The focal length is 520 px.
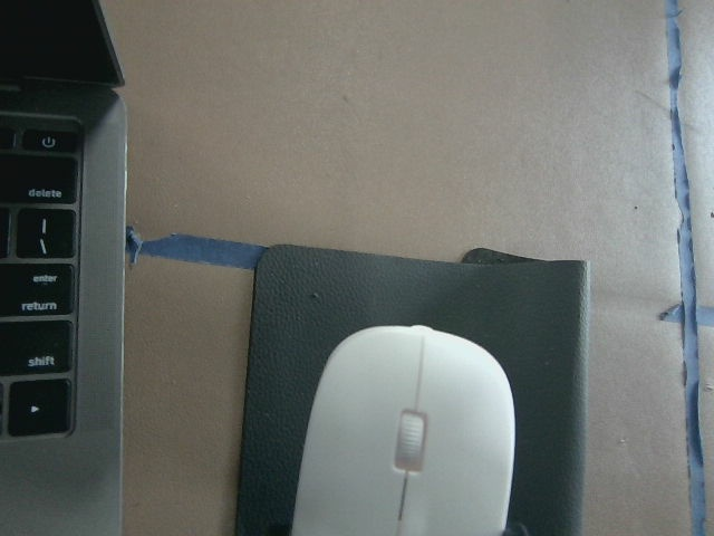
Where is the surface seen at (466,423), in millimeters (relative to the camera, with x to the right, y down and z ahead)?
(28, 39, 132)

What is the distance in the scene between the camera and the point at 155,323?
18.7cm

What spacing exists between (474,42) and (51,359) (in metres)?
0.23

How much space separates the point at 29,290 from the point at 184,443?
0.07 metres

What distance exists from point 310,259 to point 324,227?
0.63 inches

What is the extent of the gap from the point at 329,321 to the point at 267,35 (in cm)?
12.4

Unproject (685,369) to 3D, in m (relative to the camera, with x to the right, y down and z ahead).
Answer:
(0.167, 0.050, 0.263)

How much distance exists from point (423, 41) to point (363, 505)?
8.11 inches

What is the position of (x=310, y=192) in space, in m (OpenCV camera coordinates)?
(-0.019, -0.032, 0.215)

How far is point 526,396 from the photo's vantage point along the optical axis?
216mm

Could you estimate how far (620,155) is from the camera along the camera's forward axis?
274 millimetres

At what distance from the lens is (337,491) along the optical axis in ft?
0.43

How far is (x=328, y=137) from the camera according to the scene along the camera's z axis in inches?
8.73

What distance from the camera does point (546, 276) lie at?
0.23 metres

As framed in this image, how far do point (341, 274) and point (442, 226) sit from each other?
2.12 inches

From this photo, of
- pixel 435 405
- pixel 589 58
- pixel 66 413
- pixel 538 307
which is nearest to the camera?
pixel 435 405

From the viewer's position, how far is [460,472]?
129mm

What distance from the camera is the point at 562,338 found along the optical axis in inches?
8.63

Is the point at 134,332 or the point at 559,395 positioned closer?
the point at 134,332

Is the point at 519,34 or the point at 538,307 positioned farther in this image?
the point at 519,34

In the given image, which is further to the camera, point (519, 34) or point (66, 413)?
point (519, 34)

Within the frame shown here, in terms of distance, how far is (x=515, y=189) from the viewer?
0.815ft

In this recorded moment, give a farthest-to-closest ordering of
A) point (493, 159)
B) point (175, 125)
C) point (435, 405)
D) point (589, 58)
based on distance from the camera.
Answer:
point (589, 58) → point (493, 159) → point (175, 125) → point (435, 405)
